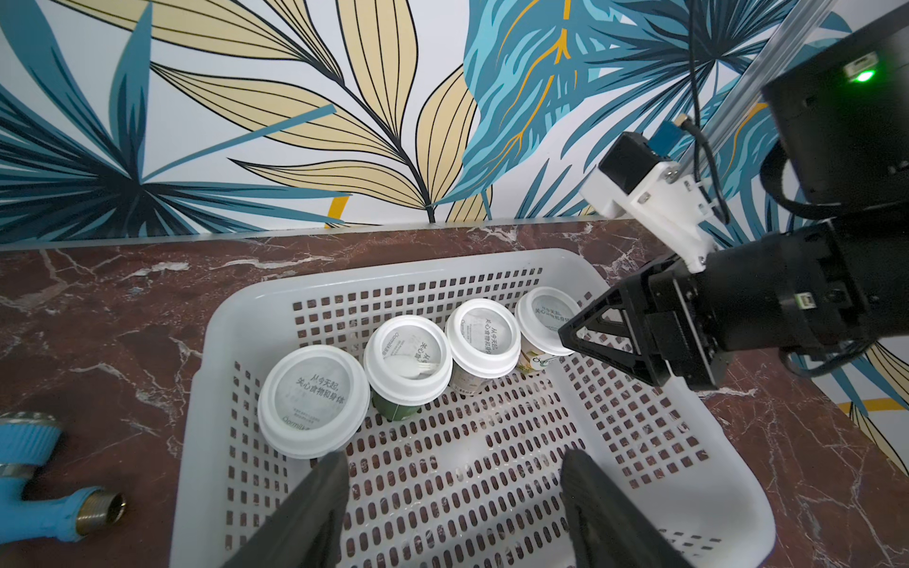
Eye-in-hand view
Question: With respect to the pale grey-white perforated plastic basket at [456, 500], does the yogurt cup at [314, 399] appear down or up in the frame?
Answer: up

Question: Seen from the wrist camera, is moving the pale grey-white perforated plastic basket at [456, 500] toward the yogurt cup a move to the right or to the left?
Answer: left

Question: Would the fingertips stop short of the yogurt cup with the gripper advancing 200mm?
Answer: nope

